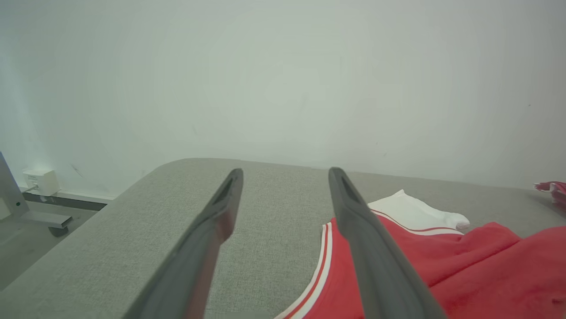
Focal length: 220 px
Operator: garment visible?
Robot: Yes.
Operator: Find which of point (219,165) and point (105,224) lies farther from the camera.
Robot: point (219,165)
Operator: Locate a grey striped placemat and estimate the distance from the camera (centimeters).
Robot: Not in frame.
